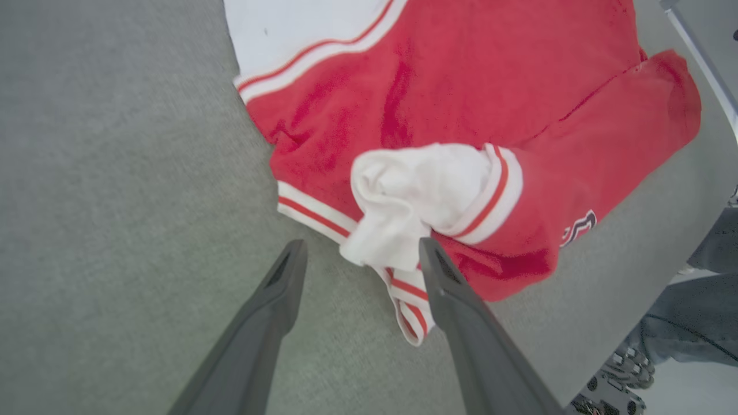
Does point [181, 289] appear closer to the camera than point [279, 88] in this picture?
A. No
B. Yes
Answer:
B.
How far is point [206, 300] from where the picture was taken?
A. 7 cm
B. 14 cm
Answer:
B.
In terms of depth, which comes first from the camera: point [129, 86] or point [651, 237]?
A. point [129, 86]
B. point [651, 237]
Answer:
A.
What's the depth of point [658, 272] in this frame?
A. 12 cm
B. 6 cm
C. 3 cm
D. 24 cm
Answer:
D.
distance from camera to point [386, 71]?
A. 33 cm
B. 6 cm
C. 10 cm
D. 19 cm
Answer:
D.
How far apart, point to point, are point [181, 289] and point [386, 71]?
A. 17 cm
B. 9 cm
Answer:
A.
